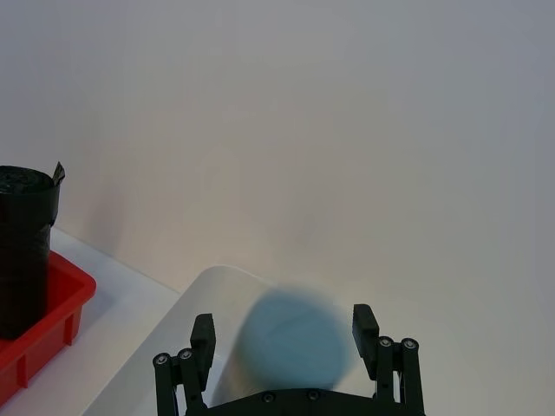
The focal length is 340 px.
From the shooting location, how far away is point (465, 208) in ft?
0.926

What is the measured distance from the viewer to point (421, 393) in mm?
117

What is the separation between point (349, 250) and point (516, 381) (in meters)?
0.215

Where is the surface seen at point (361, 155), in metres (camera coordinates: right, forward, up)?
(0.073, 0.289, 0.045)

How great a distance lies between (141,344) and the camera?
0.775 feet

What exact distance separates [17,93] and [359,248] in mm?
395

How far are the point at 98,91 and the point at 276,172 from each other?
196 mm

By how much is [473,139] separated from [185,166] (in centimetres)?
25.7

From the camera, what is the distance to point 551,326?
0.302 metres

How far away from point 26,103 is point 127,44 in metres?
0.152

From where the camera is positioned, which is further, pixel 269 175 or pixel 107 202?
pixel 107 202

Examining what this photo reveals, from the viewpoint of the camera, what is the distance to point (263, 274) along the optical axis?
374 millimetres

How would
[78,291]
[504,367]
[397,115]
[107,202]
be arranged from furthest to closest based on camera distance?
[107,202]
[504,367]
[78,291]
[397,115]

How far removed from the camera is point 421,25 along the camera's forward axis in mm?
240

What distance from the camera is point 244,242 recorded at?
362 mm

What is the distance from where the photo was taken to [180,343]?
1.116 feet

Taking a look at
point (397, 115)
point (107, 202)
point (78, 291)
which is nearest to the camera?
point (397, 115)

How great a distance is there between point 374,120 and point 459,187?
0.291 ft

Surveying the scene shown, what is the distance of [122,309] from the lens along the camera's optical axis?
378mm

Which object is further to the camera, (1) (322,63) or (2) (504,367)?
(2) (504,367)

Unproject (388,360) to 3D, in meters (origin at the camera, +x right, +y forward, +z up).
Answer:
(0.043, 0.127, -0.057)

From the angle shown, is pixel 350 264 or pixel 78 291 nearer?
pixel 78 291

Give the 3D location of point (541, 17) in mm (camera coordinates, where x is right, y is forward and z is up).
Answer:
(172, 219, 123)
